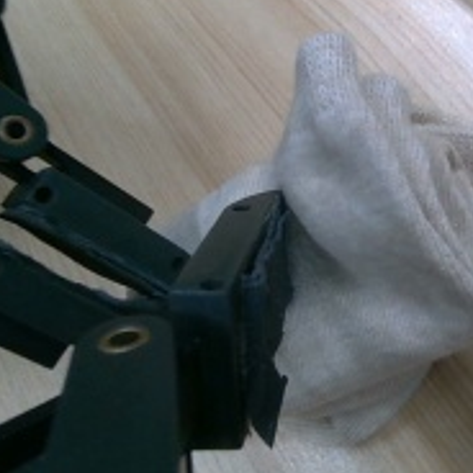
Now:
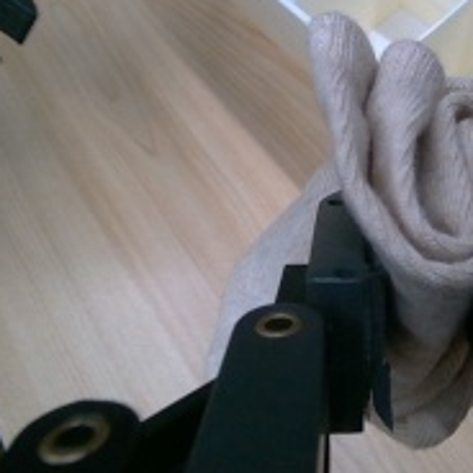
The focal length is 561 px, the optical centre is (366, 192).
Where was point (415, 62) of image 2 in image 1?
moved
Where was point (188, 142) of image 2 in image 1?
out of view
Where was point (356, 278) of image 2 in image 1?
on the gripper
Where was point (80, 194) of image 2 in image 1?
[108, 49]
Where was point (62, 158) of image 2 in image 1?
[81, 0]
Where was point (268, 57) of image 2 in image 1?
out of view
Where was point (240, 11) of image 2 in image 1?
out of view
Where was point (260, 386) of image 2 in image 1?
on the gripper
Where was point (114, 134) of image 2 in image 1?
out of view
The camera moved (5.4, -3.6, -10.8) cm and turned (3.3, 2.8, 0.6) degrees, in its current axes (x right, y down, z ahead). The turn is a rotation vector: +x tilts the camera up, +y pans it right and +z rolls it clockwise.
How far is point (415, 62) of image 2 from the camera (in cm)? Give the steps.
Same point in image 1: it moved, so can't triangulate
Depth by eye ≈ 8.6 cm
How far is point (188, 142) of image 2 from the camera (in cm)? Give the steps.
Same point in image 1: out of view, so can't triangulate
Depth by eye ≈ 28.6 cm
